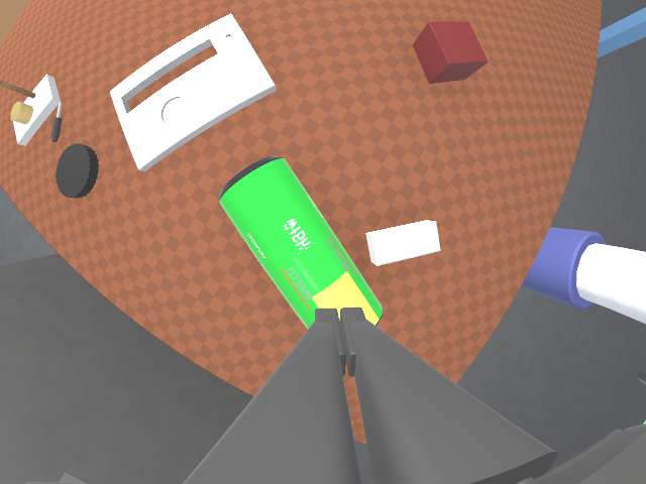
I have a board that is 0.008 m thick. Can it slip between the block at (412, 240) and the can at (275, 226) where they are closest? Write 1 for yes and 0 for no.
1
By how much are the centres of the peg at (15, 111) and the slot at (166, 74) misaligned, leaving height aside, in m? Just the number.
0.191
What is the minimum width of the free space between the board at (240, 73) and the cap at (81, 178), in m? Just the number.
0.041
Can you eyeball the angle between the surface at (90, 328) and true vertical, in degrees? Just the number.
0
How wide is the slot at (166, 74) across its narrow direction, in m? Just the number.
0.020
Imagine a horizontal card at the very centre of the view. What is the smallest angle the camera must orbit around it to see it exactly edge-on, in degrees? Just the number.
83
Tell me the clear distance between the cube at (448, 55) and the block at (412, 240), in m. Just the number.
0.121
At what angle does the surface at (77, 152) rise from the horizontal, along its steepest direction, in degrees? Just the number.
0
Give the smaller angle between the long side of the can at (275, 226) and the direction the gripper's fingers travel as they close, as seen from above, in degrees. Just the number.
57
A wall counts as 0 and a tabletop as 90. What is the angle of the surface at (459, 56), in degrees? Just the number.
90
